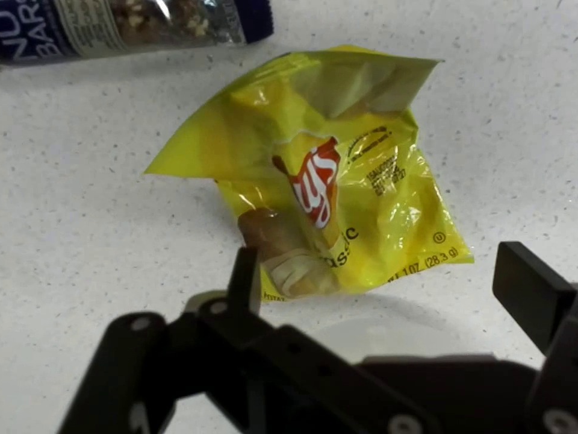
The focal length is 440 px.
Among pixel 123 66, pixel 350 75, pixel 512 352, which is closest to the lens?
pixel 350 75

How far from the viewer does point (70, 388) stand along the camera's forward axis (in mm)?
347

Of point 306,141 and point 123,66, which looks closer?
point 306,141

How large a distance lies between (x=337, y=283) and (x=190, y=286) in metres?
0.107

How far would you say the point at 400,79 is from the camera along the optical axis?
0.611 feet

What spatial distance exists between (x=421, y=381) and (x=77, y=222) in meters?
0.242

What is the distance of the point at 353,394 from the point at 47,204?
0.248 m

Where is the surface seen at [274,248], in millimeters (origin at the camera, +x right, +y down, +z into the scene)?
(-7, 16, 233)

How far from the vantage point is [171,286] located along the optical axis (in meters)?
0.291

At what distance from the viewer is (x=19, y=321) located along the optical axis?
318 mm

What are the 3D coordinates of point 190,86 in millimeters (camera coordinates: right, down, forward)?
(-50, -66, 225)

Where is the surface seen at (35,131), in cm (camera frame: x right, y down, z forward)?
(-13.8, -4.7, 24.4)

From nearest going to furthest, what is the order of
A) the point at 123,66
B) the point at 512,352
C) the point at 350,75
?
the point at 350,75
the point at 123,66
the point at 512,352

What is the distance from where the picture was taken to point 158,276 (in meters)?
0.288

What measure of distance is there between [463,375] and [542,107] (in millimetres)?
176

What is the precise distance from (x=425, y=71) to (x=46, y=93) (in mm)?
191

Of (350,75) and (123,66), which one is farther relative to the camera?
(123,66)

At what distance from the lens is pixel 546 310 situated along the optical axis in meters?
0.129

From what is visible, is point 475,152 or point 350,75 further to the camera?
point 475,152

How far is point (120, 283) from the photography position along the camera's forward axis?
29.3 cm

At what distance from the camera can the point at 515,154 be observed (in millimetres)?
230

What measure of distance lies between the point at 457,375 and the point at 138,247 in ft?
0.742

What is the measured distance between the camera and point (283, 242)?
0.754 feet
